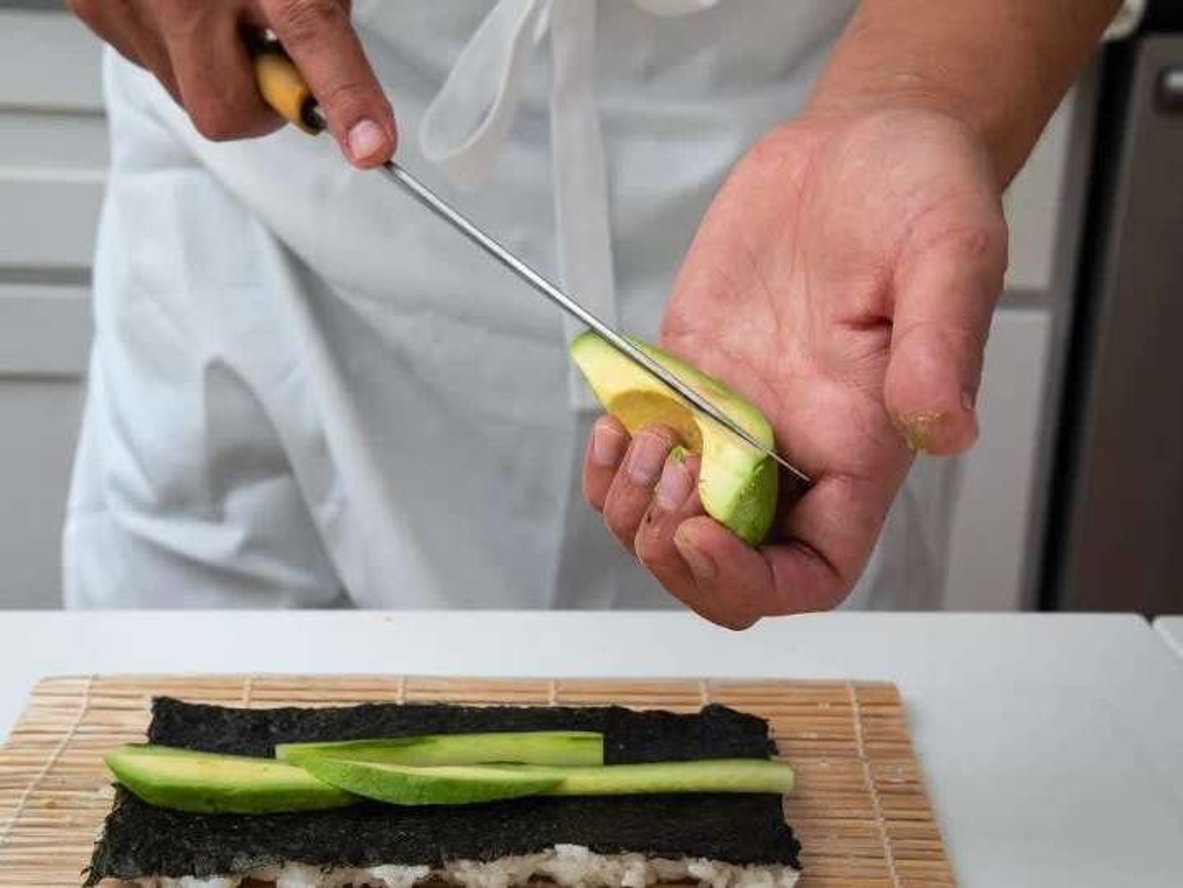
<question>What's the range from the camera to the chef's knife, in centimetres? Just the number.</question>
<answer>78.1</answer>
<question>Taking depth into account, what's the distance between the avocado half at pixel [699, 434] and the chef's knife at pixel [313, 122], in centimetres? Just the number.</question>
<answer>15.5</answer>
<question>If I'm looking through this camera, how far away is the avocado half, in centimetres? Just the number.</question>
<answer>75.7</answer>
